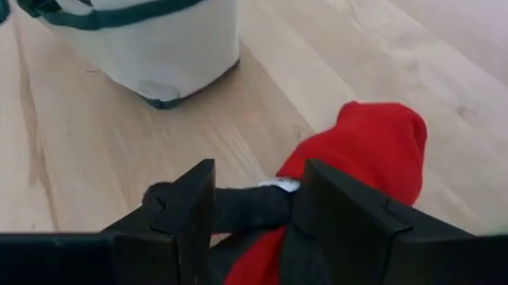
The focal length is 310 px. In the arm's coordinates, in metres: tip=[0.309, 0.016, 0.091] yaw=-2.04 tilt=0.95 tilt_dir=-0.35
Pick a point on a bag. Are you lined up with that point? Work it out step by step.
Bag: at (137, 1)
Where the gripper would land if it went straight down: (265, 209)
Error right in the image ≈ -0.051 m
Error up in the image ≈ 0.081 m
Image right, in the arm's axes = (cos(yaw), sin(yaw)) = (cos(-2.04), sin(-2.04)) = (-0.452, -0.892)
Image up, in the arm's axes = (-sin(yaw), cos(yaw)) = (0.892, -0.452)
Move = error right * image right + error up * image up = -0.051 * (-0.452, -0.892) + 0.081 * (0.892, -0.452) = (0.095, 0.009) m
Goal = tip + move = (0.309, 0.016) + (0.095, 0.009) = (0.404, 0.025) m
Distance to move = sqrt(0.095^2 + 0.009^2) = 0.095 m
Lined up (within 0.02 m)? 0.095 >= 0.02, so no
